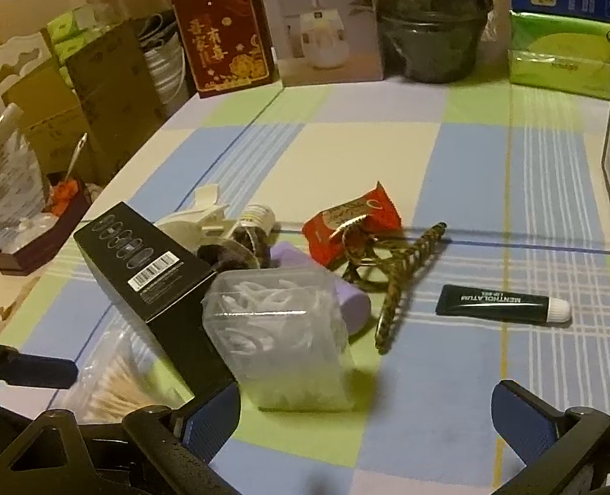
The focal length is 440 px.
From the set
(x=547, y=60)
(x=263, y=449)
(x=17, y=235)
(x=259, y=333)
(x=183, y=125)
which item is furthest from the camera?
(x=17, y=235)

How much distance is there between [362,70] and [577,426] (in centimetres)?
51.1

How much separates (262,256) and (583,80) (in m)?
0.40

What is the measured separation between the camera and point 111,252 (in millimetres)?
244

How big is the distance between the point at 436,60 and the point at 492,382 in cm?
38.1

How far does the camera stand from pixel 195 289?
206 mm

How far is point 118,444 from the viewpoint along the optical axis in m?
0.08

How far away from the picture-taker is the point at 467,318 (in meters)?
0.25

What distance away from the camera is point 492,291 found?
0.25 m

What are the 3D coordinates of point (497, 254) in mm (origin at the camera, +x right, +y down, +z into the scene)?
(129, 3, 283)

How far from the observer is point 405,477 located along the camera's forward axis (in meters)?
0.19

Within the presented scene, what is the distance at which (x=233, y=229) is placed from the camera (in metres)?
0.32

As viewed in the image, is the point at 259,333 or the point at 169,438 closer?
the point at 169,438

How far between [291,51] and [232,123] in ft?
0.38

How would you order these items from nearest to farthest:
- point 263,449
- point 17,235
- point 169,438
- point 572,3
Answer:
point 169,438
point 263,449
point 572,3
point 17,235

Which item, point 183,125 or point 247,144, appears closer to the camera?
point 247,144

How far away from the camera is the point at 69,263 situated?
38.8 centimetres

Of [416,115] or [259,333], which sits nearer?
[259,333]

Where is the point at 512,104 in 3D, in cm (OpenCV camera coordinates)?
(21.7, -15.8, 42.7)

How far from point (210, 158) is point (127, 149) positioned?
0.85 m

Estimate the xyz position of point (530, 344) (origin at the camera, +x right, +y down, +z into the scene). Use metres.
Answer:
(0.126, 0.054, 0.226)

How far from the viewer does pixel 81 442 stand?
0.07m

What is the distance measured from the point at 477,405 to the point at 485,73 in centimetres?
43.4
